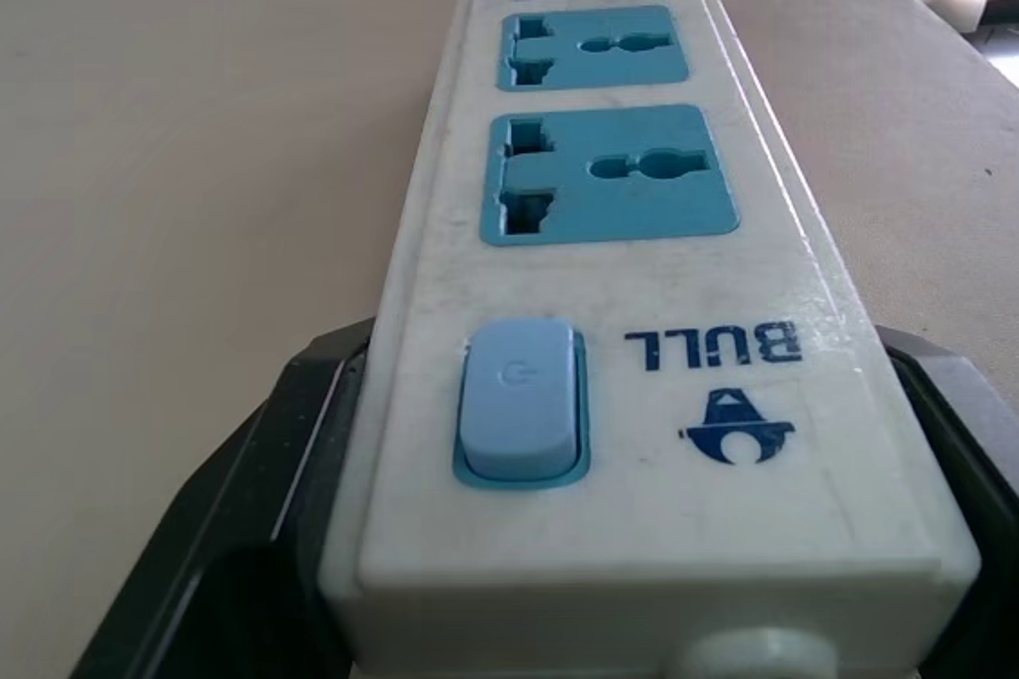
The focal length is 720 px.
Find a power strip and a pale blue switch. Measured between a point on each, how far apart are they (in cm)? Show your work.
Power strip: pixel (642, 470), depth ≈ 6.3 cm
Pale blue switch: pixel (519, 403), depth ≈ 6.6 cm
Gap in the image plane ≈ 1.2 cm
Depth gap = 6.6 − 6.3 = 0.3 cm
Straight-line distance = √(gap in the image plane² + depth gap²) = √(1.2² + 0.3²) = 1.2 cm
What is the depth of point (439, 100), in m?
0.120
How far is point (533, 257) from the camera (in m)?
0.086
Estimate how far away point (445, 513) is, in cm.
6.2
